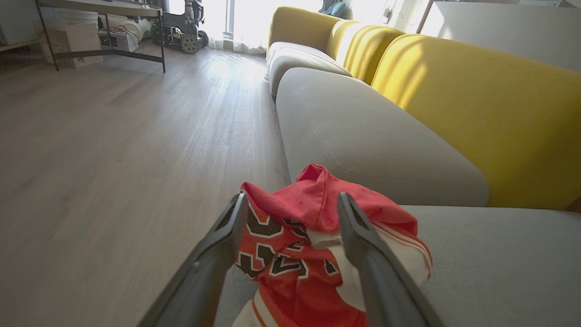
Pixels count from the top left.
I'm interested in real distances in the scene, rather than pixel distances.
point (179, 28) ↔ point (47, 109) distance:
2.09 m
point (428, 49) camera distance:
1.08 m
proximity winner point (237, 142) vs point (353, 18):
Point (237, 142)
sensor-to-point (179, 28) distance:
2.76 m
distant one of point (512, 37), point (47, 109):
Point (47, 109)
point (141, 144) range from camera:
1.07 m
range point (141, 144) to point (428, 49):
1.46 m
